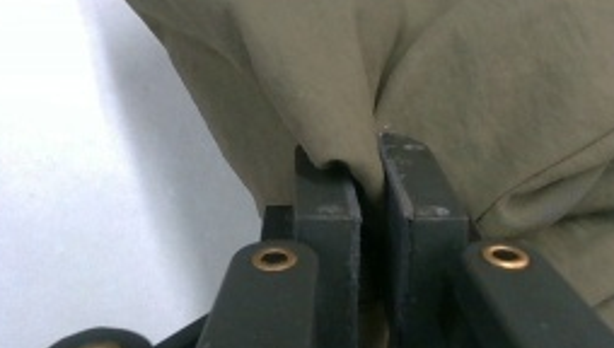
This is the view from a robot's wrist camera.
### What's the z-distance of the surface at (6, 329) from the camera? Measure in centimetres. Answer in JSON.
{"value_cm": 13.6}

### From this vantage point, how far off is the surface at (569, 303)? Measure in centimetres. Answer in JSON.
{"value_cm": 6.3}

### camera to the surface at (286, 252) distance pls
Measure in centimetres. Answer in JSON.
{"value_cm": 7.5}

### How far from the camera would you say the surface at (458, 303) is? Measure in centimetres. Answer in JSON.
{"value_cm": 7.5}

